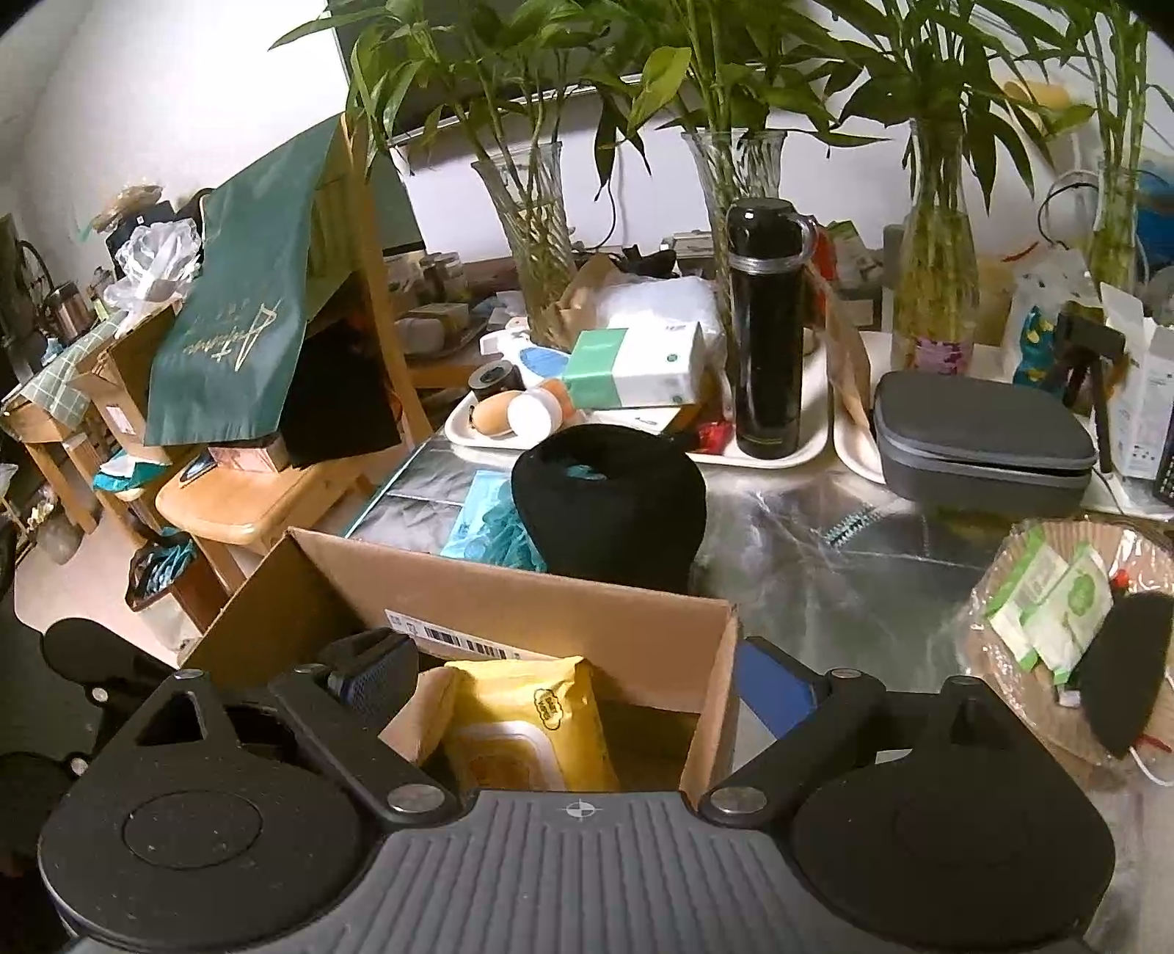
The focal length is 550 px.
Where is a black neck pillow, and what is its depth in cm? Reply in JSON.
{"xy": [610, 507], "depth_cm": 35.8}
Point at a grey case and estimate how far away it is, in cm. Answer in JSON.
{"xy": [976, 441], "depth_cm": 35.3}
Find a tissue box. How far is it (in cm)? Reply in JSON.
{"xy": [632, 368], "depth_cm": 52.0}
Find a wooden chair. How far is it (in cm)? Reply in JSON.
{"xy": [243, 500], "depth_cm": 71.8}
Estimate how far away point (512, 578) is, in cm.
24.1
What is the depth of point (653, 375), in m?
0.513
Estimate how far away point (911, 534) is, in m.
0.410
